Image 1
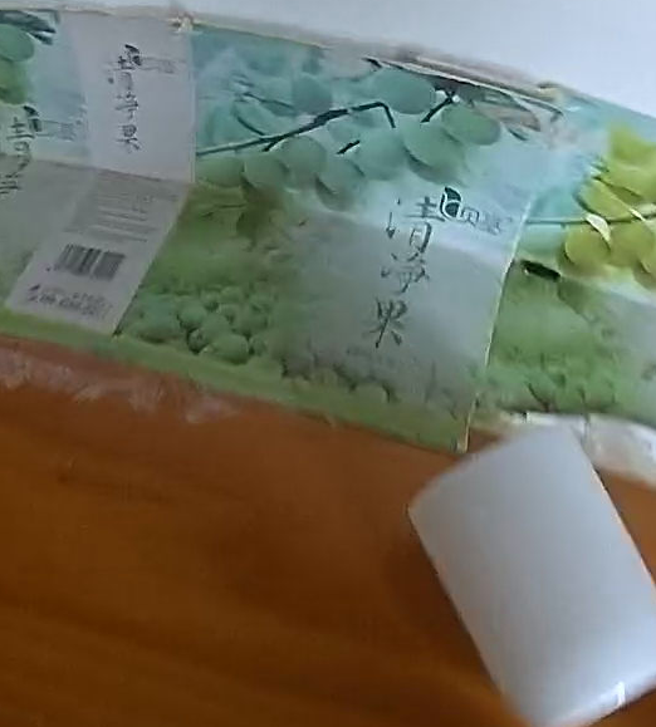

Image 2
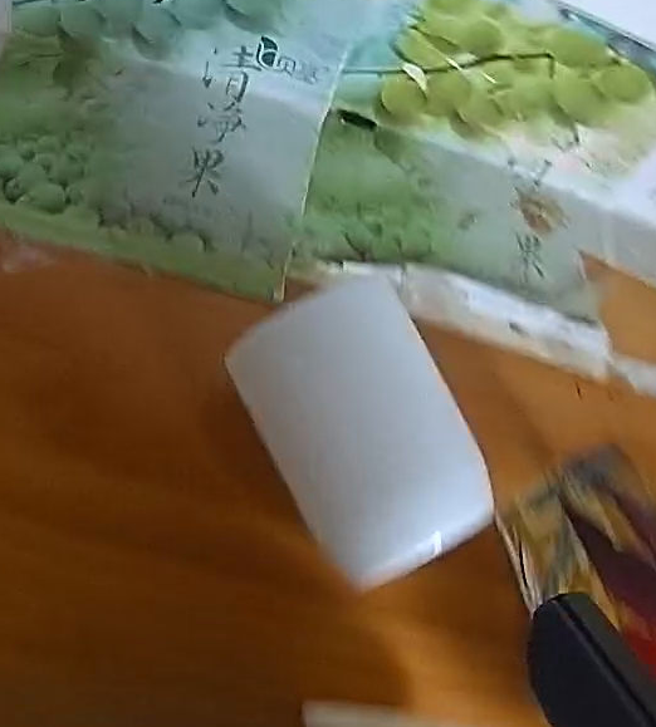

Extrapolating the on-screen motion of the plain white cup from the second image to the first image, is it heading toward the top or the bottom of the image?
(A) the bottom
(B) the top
A
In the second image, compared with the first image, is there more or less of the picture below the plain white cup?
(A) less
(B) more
B
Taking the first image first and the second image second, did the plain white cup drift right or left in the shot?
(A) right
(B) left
B
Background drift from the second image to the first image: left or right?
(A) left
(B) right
B
